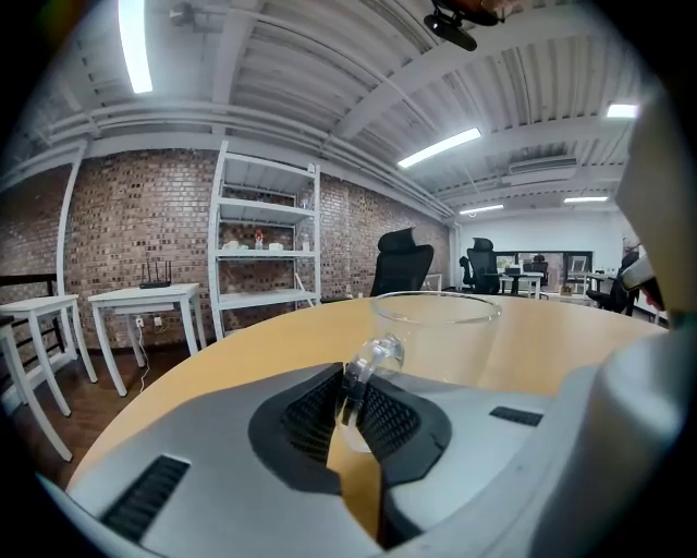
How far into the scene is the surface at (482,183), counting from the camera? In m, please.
2.804 m, roughly.
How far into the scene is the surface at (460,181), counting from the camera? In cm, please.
Looks like 316.8 cm.
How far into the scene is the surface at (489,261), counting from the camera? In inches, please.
Estimated at 62.9 in.
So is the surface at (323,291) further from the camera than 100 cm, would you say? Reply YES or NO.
YES
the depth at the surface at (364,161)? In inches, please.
Close to 88.2 in.
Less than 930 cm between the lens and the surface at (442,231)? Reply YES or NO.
YES
